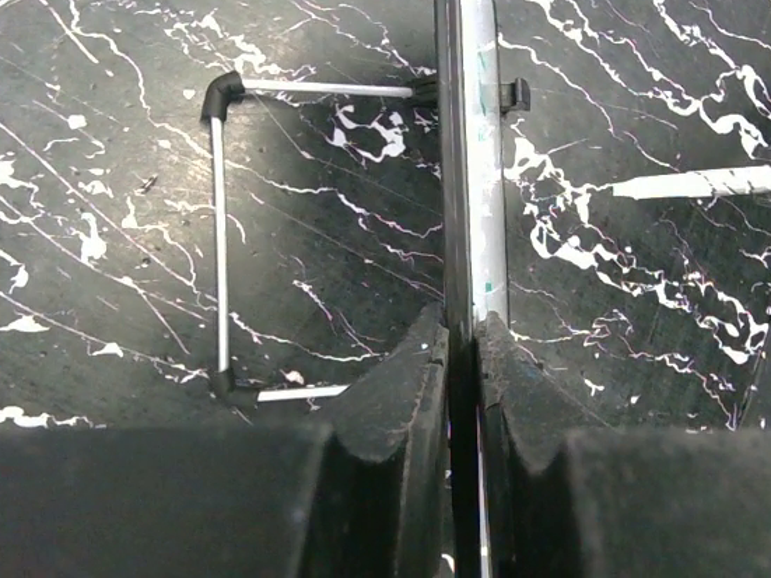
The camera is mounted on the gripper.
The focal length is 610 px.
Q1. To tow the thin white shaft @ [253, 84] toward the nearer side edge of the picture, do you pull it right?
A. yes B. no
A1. B

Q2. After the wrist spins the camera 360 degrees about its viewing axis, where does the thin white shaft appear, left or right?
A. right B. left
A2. B

